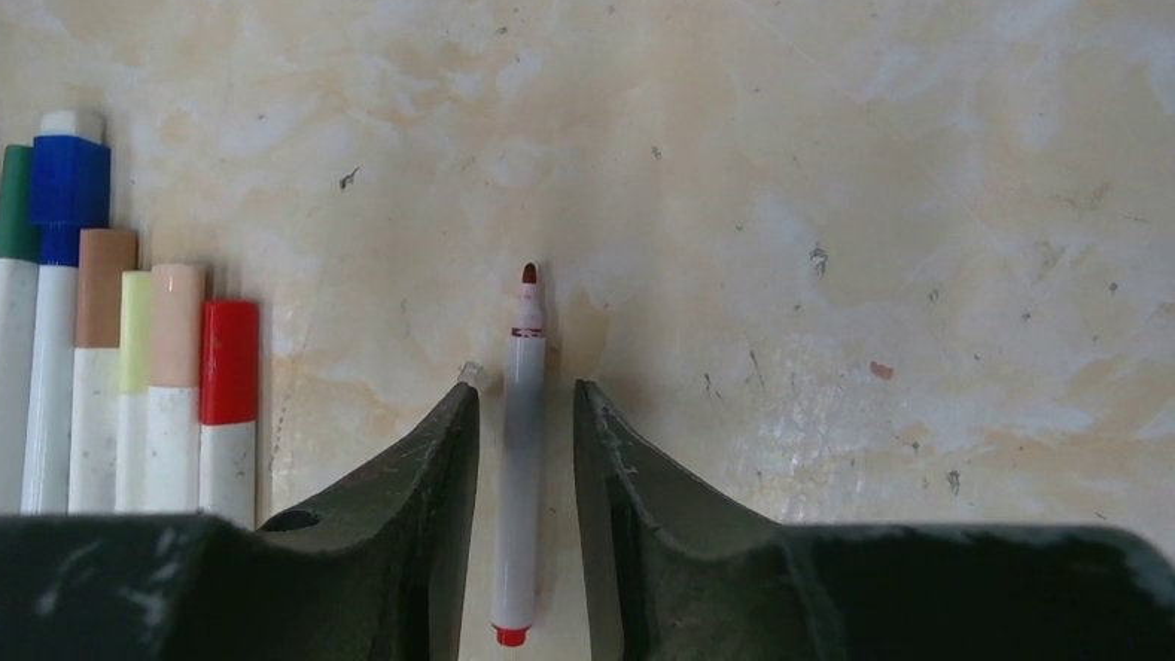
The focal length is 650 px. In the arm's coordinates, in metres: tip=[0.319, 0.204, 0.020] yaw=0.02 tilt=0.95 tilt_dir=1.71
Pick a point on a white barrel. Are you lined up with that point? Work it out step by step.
White barrel: at (2, 381)
Going straight down, the gripper lands at: (528, 396)
Offset right in the picture: about -0.130 m
Offset up in the picture: about 0.003 m
Picture right, in the arm's axes = (cos(yaw), sin(yaw)) = (cos(0.02), sin(0.02)) = (1.000, 0.020)
Picture up, in the arm's axes = (-sin(yaw), cos(yaw)) = (-0.020, 1.000)
Move = offset right * picture right + offset up * picture up = -0.130 * (1.000, 0.020) + 0.003 * (-0.020, 1.000) = (-0.130, 0.000) m
New position = tip + move = (0.319, 0.204) + (-0.130, 0.000) = (0.189, 0.204) m
Distance to move = sqrt((-0.130)^2 + 0.000^2) = 0.130 m
Lined up (within 0.02 m)? 0.130 >= 0.02, so no
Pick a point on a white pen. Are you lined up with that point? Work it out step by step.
White pen: at (523, 369)
Going straight down, the gripper lands at: (528, 396)
Offset right in the picture: about -0.001 m
Offset up in the picture: about 0.006 m
Picture right, in the arm's axes = (cos(yaw), sin(yaw)) = (cos(0.02), sin(0.02)) = (1.000, 0.020)
Picture up, in the arm's axes = (-sin(yaw), cos(yaw)) = (-0.020, 1.000)
Move = offset right * picture right + offset up * picture up = -0.001 * (1.000, 0.020) + 0.006 * (-0.020, 1.000) = (-0.001, 0.006) m
New position = tip + move = (0.319, 0.204) + (-0.001, 0.006) = (0.318, 0.210) m
Distance to move = sqrt((-0.001)^2 + 0.006^2) = 0.006 m
Lined up (within 0.02 m)? 0.006 < 0.02, so yes
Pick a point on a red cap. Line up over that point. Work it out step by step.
Red cap: at (230, 314)
Going straight down, the gripper lands at: (528, 396)
Offset right in the picture: about -0.073 m
Offset up in the picture: about 0.019 m
Picture right, in the arm's axes = (cos(yaw), sin(yaw)) = (cos(0.02), sin(0.02)) = (1.000, 0.020)
Picture up, in the arm's axes = (-sin(yaw), cos(yaw)) = (-0.020, 1.000)
Move = offset right * picture right + offset up * picture up = -0.073 * (1.000, 0.020) + 0.019 * (-0.020, 1.000) = (-0.073, 0.018) m
New position = tip + move = (0.319, 0.204) + (-0.073, 0.018) = (0.246, 0.222) m
Distance to move = sqrt((-0.073)^2 + 0.018^2) = 0.075 m
Already lined up (within 0.02 m)? 0.075 >= 0.02, so no
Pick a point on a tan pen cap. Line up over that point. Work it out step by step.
Tan pen cap: at (107, 244)
Going straight down, the gripper lands at: (528, 396)
Offset right in the picture: about -0.108 m
Offset up in the picture: about 0.037 m
Picture right, in the arm's axes = (cos(yaw), sin(yaw)) = (cos(0.02), sin(0.02)) = (1.000, 0.020)
Picture up, in the arm's axes = (-sin(yaw), cos(yaw)) = (-0.020, 1.000)
Move = offset right * picture right + offset up * picture up = -0.108 * (1.000, 0.020) + 0.037 * (-0.020, 1.000) = (-0.109, 0.035) m
New position = tip + move = (0.319, 0.204) + (-0.109, 0.035) = (0.210, 0.239) m
Distance to move = sqrt((-0.109)^2 + 0.035^2) = 0.114 m
Already lined up (within 0.02 m)? 0.114 >= 0.02, so no
